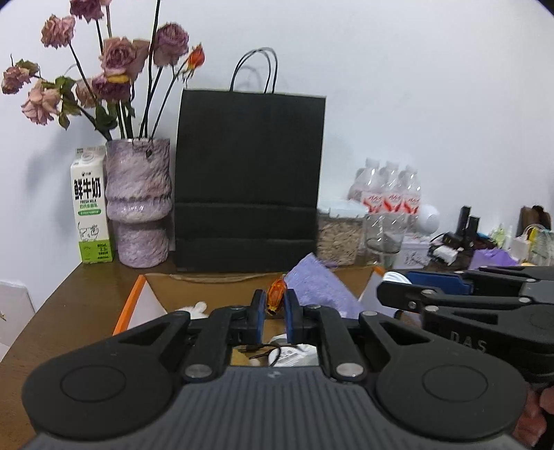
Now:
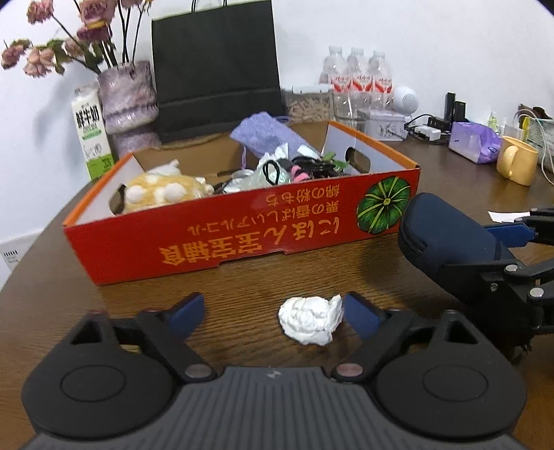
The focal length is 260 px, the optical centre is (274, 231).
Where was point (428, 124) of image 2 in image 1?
[443, 241]
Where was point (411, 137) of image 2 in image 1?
[431, 262]
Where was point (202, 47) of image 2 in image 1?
[237, 142]
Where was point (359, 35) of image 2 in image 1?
[395, 146]
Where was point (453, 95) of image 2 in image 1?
[468, 209]
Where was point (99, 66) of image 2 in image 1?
[111, 132]
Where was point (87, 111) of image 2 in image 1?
[88, 182]
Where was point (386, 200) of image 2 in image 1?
hidden
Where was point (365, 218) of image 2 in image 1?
hidden
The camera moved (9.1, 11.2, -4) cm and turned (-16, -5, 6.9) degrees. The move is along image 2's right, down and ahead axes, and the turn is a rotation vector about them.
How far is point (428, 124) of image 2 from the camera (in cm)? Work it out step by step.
Same point in image 1: (443, 241)
Lens distortion: too large to triangulate
Estimated depth ≈ 63.1 cm
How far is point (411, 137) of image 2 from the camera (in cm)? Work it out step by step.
Same point in image 1: (431, 262)
Lens distortion: too large to triangulate
Estimated depth ≈ 56.6 cm
